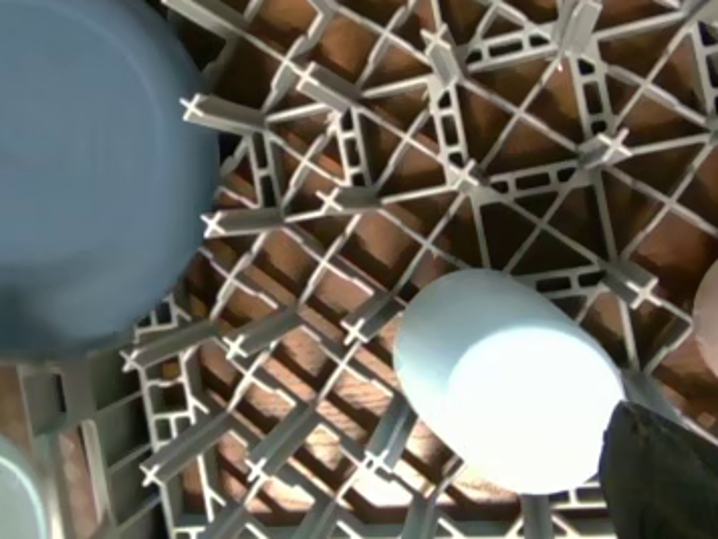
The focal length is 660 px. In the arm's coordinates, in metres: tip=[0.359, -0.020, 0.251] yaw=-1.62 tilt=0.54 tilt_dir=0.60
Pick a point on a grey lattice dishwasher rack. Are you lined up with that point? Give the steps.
Grey lattice dishwasher rack: at (545, 156)
Where the gripper would land: (424, 306)
Offset right in the image ≈ 0.049 m
Offset up in the image ≈ 0.065 m
Image right, in the arm's axes = (cos(yaw), sin(yaw)) = (cos(-1.62), sin(-1.62)) = (-0.049, -0.999)
Image up, in the arm's axes = (-sin(yaw), cos(yaw)) = (0.999, -0.049)
Move = offset right × image right + offset up × image up = 0.049 × (-0.049, -0.999) + 0.065 × (0.999, -0.049) = (0.063, -0.052) m
Goal = tip + move = (0.359, -0.020) + (0.063, -0.052) = (0.422, -0.072) m
Distance to move = √(0.063² + (-0.052)²) = 0.082 m
Lined up (within 0.02 m)? 0.082 ≥ 0.02, so no
